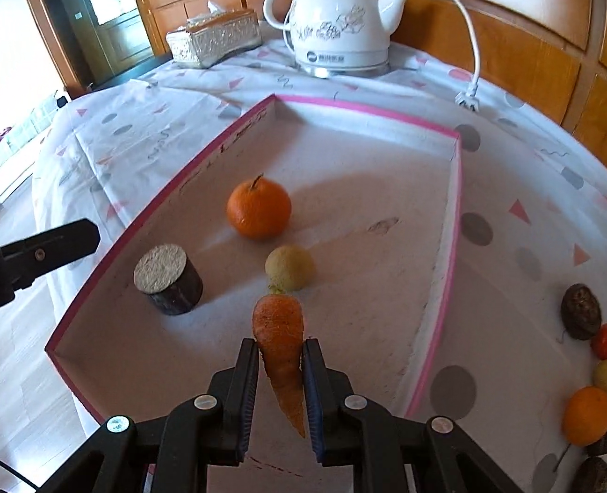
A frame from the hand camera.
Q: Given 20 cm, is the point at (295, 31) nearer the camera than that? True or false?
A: false
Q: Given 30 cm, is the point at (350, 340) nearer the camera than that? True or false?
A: true
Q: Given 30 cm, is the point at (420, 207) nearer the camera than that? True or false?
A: true
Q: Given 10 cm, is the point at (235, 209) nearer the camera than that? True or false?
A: false
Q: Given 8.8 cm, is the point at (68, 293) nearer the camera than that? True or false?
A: false
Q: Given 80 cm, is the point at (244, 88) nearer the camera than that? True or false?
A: true
